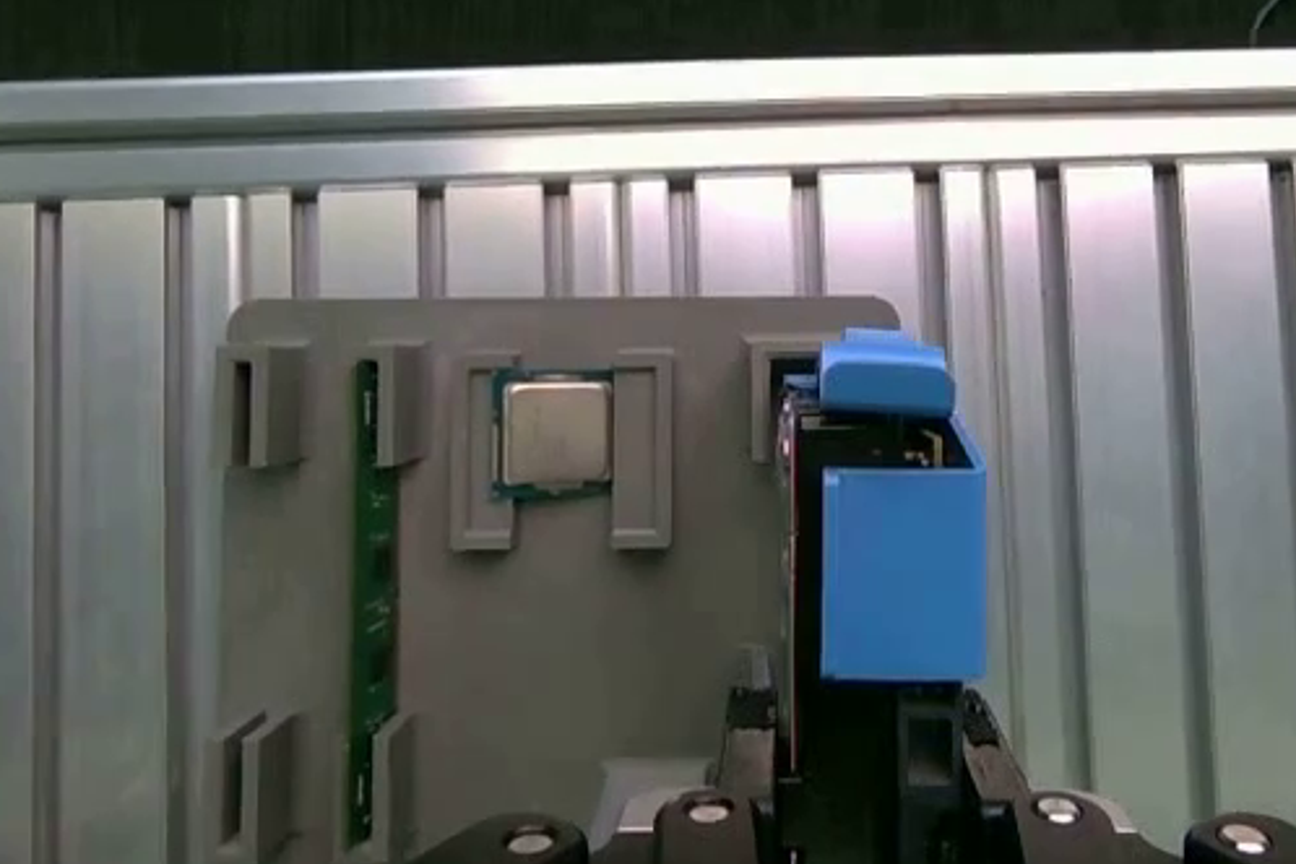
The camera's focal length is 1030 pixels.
> From the camera's view, the processor chip seen at (560, 430) is not on which side of the disk: right or left?
right
> Between the processor chip seen at (560, 430) and the disk, which would max() with key set to pixel x return, the processor chip seen at (560, 430) or the disk?
the disk
> If a depth image from this camera shows near things brighter, would the processor chip seen at (560, 430) appear brighter than the disk?
no
> A shout from the camera bounces off each object. Which of the disk or the processor chip seen at (560, 430) sends its echo back slower?
the processor chip
